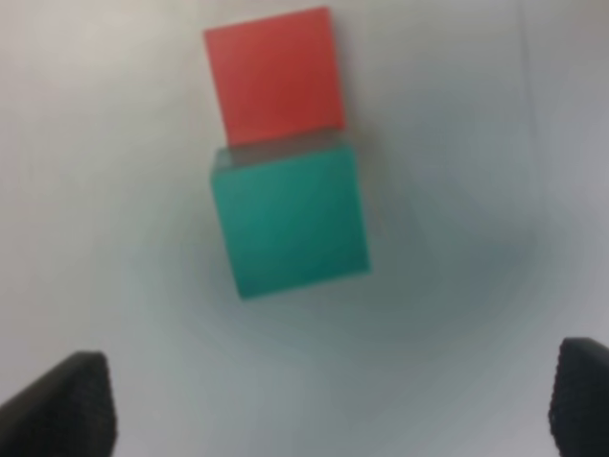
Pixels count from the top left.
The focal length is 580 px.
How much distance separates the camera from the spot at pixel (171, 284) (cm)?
24.2
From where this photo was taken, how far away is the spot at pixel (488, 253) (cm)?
25.8
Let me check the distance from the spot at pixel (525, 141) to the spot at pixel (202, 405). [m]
0.181
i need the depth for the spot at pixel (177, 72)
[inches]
8.6
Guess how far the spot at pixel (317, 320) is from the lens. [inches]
10.1
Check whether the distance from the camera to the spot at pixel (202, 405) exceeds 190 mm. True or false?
true
